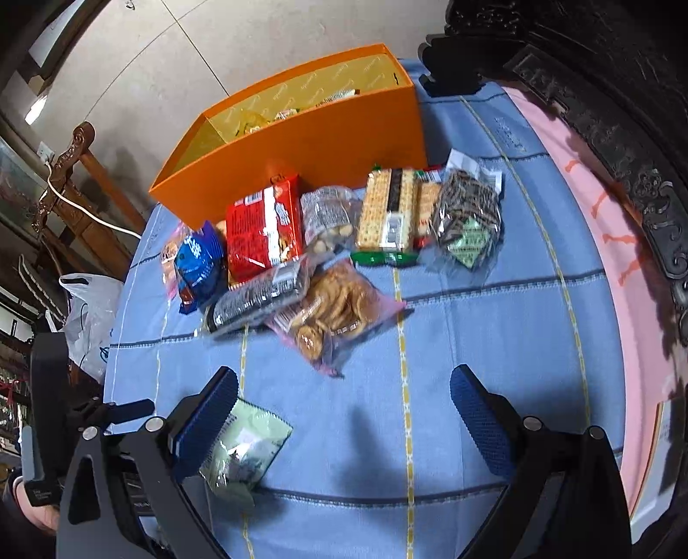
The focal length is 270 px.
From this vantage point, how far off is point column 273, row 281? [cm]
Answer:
Somewhere near 20.2 centimeters.
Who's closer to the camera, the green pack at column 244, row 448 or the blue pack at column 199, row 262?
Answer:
I'd say the green pack.
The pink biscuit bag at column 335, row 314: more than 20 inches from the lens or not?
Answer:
No
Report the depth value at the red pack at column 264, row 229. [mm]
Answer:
Depth: 247 millimeters.
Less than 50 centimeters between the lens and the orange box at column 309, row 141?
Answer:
Yes
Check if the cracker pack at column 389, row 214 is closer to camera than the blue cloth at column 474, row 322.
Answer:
No
